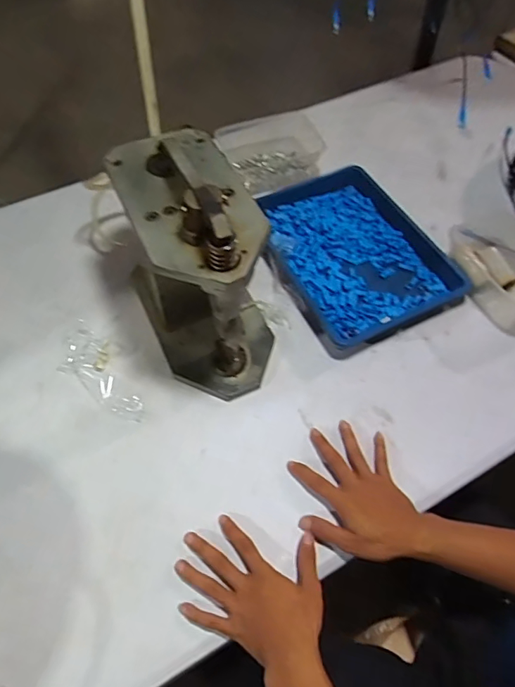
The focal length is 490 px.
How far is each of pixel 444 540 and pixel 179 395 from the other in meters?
0.36

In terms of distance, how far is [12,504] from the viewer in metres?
0.57

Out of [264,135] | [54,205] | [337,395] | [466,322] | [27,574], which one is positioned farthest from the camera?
[264,135]

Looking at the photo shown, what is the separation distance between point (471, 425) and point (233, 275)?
0.38 m

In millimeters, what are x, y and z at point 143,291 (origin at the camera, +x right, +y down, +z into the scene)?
(-168, -77, 717)

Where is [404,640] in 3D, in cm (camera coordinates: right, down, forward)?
(18.5, 37.4, 61.3)

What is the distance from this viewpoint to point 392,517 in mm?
532

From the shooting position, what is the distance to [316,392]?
662 mm

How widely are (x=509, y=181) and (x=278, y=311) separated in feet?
1.70

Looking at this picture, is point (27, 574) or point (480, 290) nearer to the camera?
point (27, 574)

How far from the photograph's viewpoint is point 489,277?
2.426 ft

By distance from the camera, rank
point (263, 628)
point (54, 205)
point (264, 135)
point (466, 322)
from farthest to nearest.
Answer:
point (264, 135), point (54, 205), point (466, 322), point (263, 628)

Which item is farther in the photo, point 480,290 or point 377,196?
point 377,196

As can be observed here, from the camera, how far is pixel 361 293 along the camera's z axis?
0.74m

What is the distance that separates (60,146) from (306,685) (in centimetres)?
198.4

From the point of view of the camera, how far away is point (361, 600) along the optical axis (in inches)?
40.78

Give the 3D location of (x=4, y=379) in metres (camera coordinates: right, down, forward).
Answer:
(-0.348, 0.050, 0.669)

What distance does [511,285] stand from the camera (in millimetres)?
733

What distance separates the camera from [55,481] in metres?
0.58

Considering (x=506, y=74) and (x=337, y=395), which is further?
(x=506, y=74)

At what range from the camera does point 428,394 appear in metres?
0.67

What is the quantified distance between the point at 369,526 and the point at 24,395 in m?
0.47

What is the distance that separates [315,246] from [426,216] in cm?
20.4
